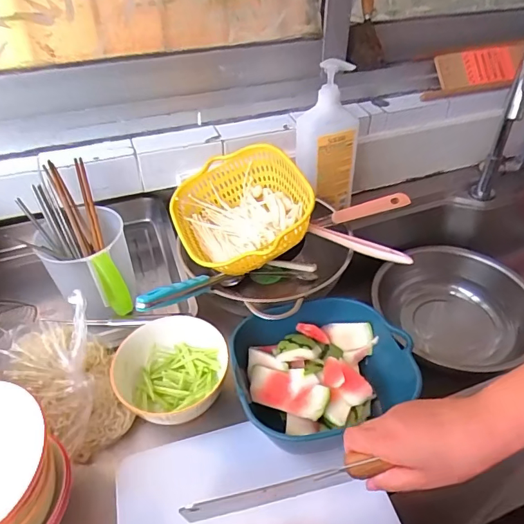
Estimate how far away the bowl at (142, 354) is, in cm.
57.8
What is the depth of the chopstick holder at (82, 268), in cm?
65.4
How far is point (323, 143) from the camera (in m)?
0.737
